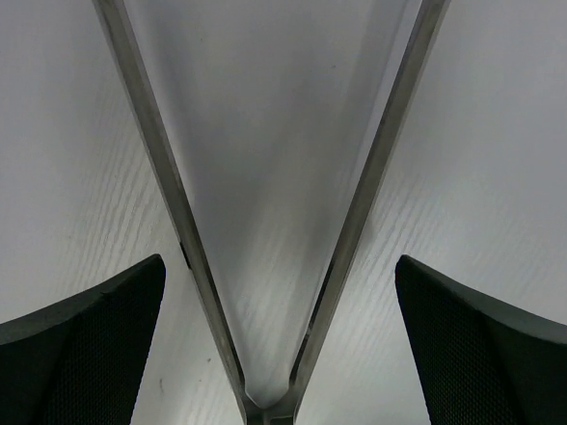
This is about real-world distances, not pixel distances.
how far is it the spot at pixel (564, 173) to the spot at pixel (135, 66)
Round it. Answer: 18 cm
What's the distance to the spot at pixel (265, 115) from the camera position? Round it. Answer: 15 cm
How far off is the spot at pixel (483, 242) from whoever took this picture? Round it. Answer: 17 cm
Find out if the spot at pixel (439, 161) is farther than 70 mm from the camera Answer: Yes
